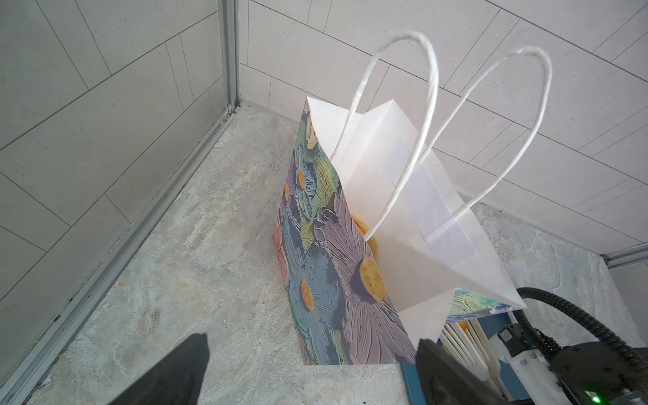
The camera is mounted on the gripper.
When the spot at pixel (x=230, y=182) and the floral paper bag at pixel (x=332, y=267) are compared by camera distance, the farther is the spot at pixel (x=230, y=182).
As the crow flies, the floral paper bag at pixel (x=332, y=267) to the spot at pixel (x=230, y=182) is 0.338 meters.
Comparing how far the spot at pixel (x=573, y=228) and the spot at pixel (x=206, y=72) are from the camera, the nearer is the spot at pixel (x=206, y=72).
